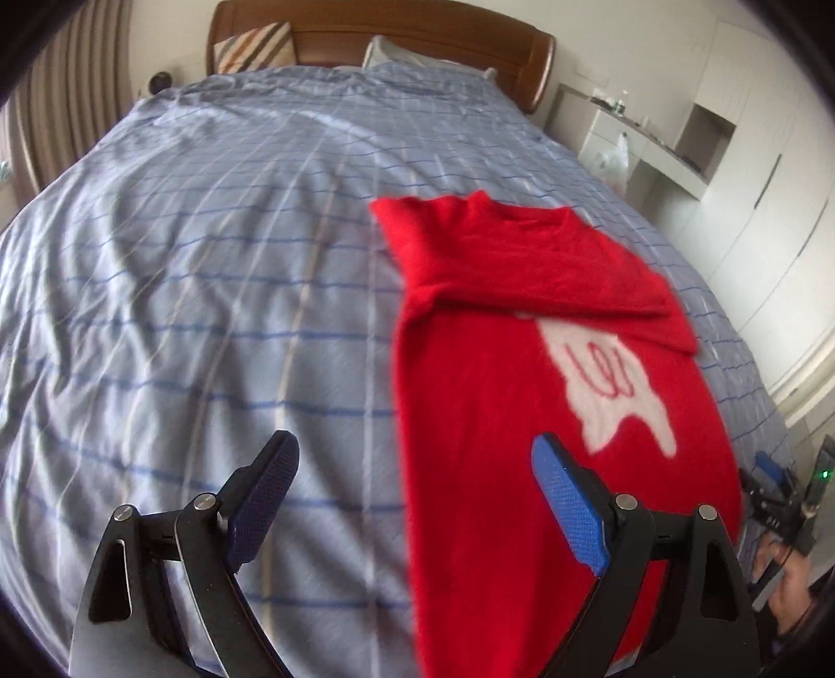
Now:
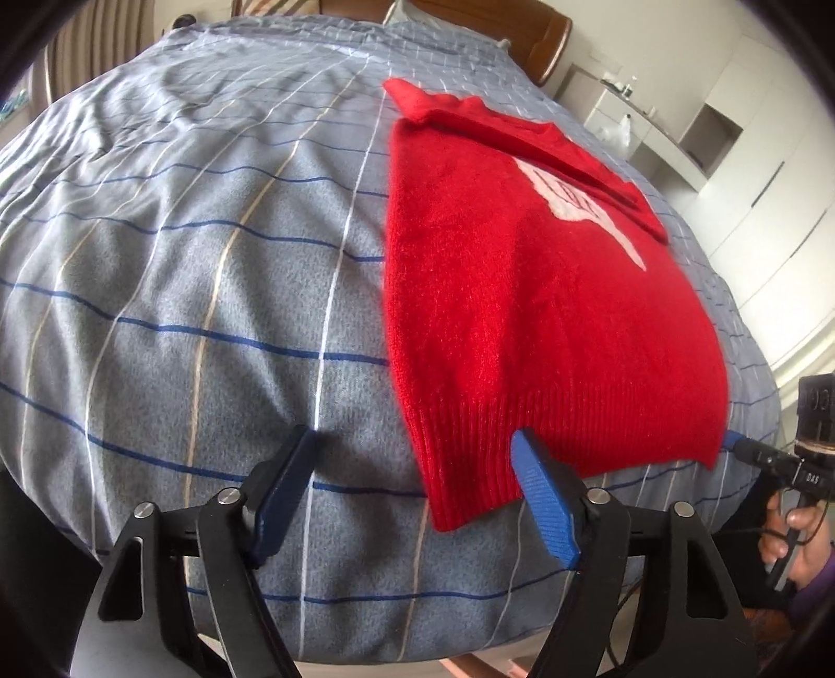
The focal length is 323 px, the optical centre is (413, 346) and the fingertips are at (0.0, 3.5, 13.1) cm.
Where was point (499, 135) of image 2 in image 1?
[523, 300]
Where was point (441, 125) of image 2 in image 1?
[451, 303]
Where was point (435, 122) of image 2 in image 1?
[444, 301]
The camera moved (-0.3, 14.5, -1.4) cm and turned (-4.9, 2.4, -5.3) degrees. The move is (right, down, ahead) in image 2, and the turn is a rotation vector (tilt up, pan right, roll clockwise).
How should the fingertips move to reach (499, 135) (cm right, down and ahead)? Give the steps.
In image 1: (523, 300)
Lens distortion: too large to triangulate
Depth ≈ 24.1 cm
Right of the camera ≈ 7.9 cm
Down from the camera ≈ -19.3 cm
Offset = (right, down, depth) - fingertips = (7.9, -19.3, 24.1) - (0.0, 3.5, 13.1) = (7.9, -22.8, 11.0) cm
Would closing now pinch that exact spot? no
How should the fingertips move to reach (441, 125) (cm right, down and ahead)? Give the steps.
In image 1: (451, 303)
Lens distortion: too large to triangulate
Depth ≈ 23.2 cm
Right of the camera ≈ 2.4 cm
Down from the camera ≈ -19.2 cm
Offset = (right, down, depth) - fingertips = (2.4, -19.2, 23.2) - (0.0, 3.5, 13.1) = (2.4, -22.7, 10.1) cm
Would closing now pinch that exact spot? no
